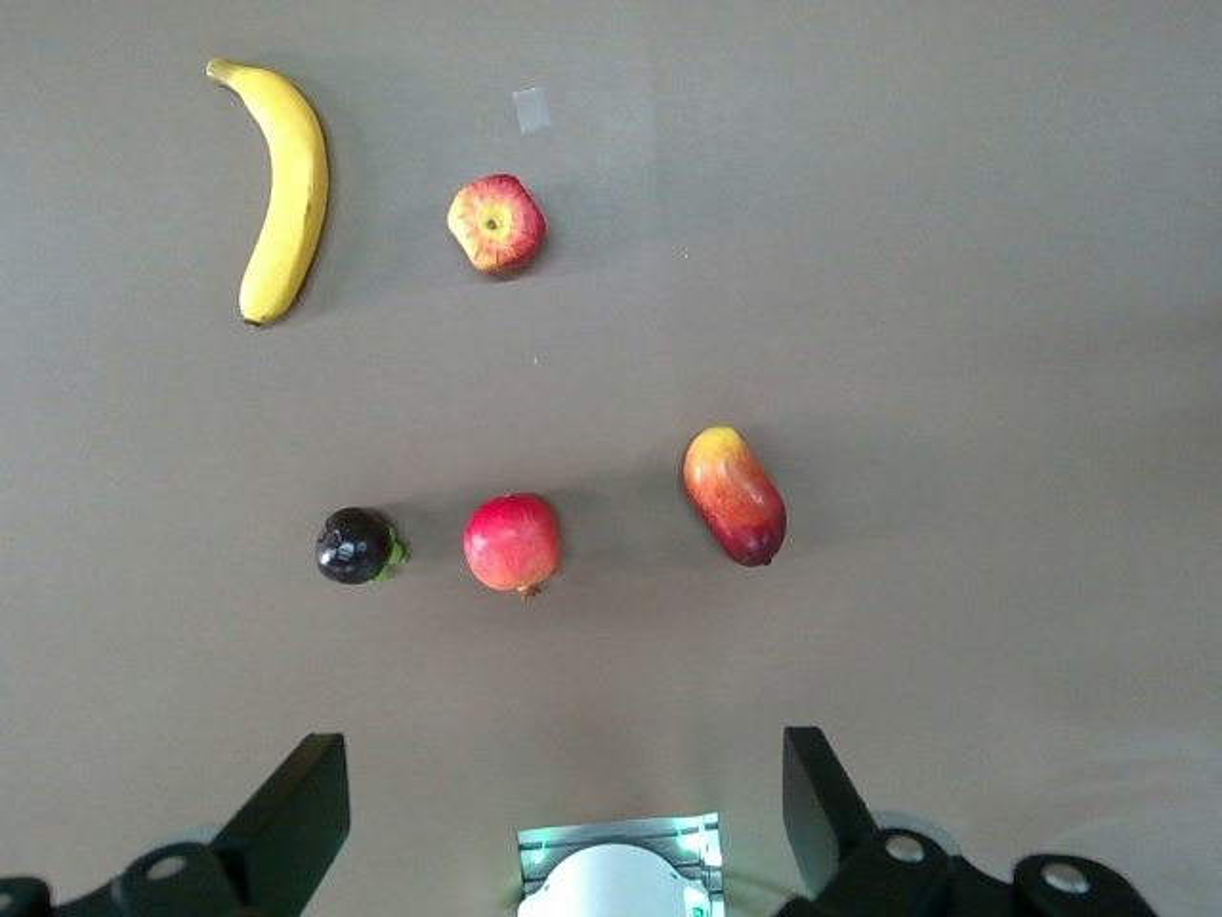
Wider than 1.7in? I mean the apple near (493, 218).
Yep
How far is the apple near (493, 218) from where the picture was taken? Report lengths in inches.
It's roughly 21.0in from the lens.
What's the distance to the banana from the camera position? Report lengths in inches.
The banana sits about 22.0in away.
